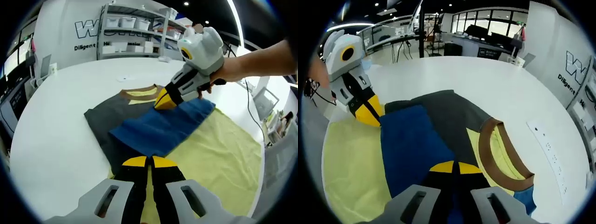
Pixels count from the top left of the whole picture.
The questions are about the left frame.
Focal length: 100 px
From this vantage point, how far off is point (113, 61)?
A) 221.6 cm
B) 97.8 cm
C) 65.0 cm
D) 147.2 cm
C)
Is the camera closer to point (134, 33) than to point (156, 106)?
A) No
B) Yes
A)
Point (173, 46) vs point (217, 73): is the first one nearer the camera?
A) No
B) Yes
A)
What is the distance between point (217, 73) and point (113, 61), measured point to point?
A) 182.1 cm
B) 114.3 cm
C) 71.7 cm
C)
Guess how far point (160, 153) is from the lens.
A) 9.0 cm
B) 13.6 cm
B)
If you measured straight from point (156, 106) to point (140, 56) with a ruler, what would you get?
A) 1287.7 cm
B) 457.8 cm
C) 767.8 cm
D) 273.0 cm
D)
distance camera point (140, 56)
A) 245.5 cm
B) 397.4 cm
A)
